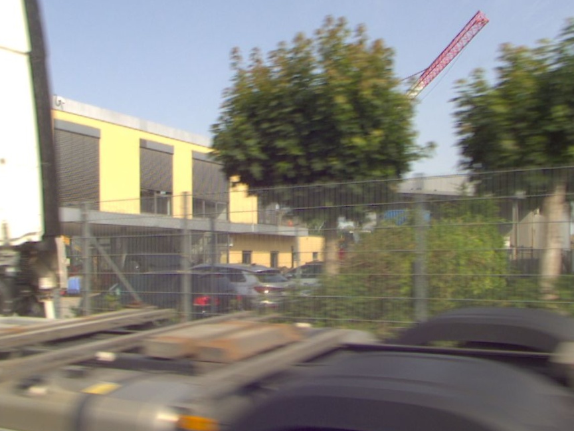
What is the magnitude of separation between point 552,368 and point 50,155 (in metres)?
4.36

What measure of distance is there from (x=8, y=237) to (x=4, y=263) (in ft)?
0.64

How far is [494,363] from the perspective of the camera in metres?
3.33

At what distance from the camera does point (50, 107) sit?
5678 mm

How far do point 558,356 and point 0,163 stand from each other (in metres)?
4.24

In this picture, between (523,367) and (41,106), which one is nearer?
(523,367)

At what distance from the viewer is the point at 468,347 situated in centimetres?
364

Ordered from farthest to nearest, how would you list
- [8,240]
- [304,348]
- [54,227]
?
[54,227] > [8,240] > [304,348]

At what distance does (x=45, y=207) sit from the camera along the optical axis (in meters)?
5.50

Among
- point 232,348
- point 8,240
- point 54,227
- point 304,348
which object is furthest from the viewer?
point 54,227

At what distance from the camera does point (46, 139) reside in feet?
18.5

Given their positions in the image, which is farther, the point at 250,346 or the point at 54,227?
the point at 54,227

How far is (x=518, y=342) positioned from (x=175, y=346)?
174 centimetres

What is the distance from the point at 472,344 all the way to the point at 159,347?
1706 millimetres

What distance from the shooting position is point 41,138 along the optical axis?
553 centimetres

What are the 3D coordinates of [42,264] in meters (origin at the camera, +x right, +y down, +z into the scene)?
(-2.28, 0.44, 5.92)

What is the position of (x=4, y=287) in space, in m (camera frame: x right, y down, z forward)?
(-2.26, 0.55, 5.05)

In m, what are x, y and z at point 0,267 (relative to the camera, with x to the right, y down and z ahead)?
(-2.35, 0.41, 5.18)

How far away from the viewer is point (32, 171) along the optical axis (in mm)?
5480

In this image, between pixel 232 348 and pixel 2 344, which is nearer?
pixel 232 348

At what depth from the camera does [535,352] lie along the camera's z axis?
11.7 ft

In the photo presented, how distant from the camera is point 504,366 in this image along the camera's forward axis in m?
3.31

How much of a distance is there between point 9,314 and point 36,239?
0.70 meters
